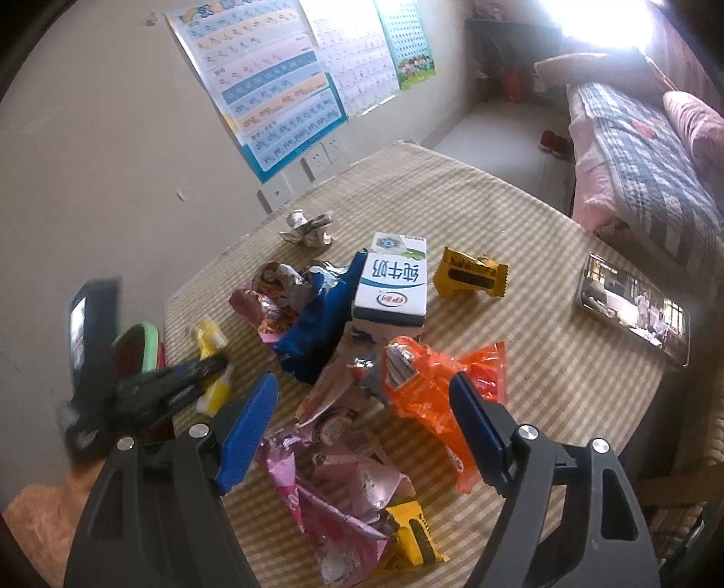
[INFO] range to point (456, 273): 9 in
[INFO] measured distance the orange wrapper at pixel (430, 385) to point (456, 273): 4 in
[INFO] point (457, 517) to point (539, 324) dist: 7 in
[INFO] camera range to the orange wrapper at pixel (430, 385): 6 in
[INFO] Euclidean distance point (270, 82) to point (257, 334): 27 in
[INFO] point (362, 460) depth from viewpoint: 7 in
